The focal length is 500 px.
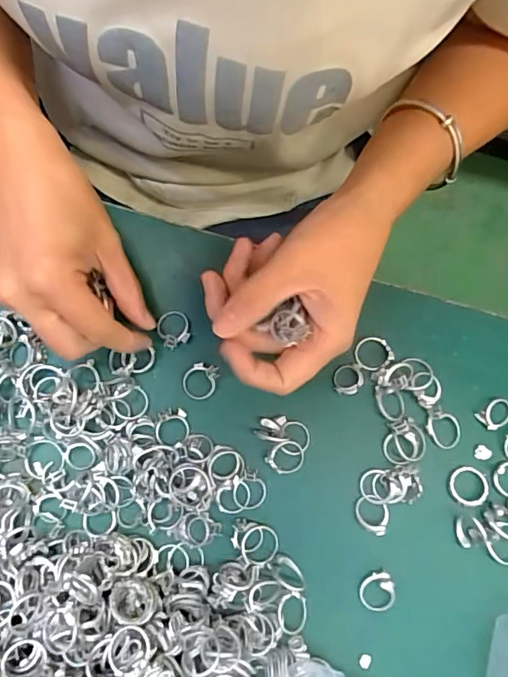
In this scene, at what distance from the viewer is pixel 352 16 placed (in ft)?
0.677

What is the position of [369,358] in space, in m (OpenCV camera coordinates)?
(0.074, 0.013, 0.318)

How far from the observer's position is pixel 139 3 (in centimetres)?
21.3

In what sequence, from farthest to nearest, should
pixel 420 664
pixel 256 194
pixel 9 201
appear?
pixel 256 194 → pixel 420 664 → pixel 9 201

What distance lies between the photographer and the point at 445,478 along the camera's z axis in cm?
29.9

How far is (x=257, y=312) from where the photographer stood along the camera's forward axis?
0.796ft

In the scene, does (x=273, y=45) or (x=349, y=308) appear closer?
(x=273, y=45)

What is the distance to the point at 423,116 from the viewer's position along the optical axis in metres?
0.284

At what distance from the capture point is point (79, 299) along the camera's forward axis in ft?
0.803

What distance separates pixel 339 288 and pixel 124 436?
156 millimetres

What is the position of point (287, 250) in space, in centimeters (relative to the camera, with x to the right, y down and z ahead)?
(1.6, -4.3, 24.0)

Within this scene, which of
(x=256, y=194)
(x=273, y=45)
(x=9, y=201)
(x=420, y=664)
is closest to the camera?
(x=273, y=45)

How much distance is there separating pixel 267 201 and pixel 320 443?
21.3cm

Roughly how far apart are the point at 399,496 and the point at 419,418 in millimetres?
49

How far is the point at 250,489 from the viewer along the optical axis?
296mm

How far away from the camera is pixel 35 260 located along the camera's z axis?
0.768ft

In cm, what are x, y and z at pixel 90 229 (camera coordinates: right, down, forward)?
(-8.4, -5.6, 25.4)

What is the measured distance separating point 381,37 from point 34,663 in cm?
34.6

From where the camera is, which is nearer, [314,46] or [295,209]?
[314,46]

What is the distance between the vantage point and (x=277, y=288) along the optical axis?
24.0 cm

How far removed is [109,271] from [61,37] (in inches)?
4.43

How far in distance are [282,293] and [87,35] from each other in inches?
5.89
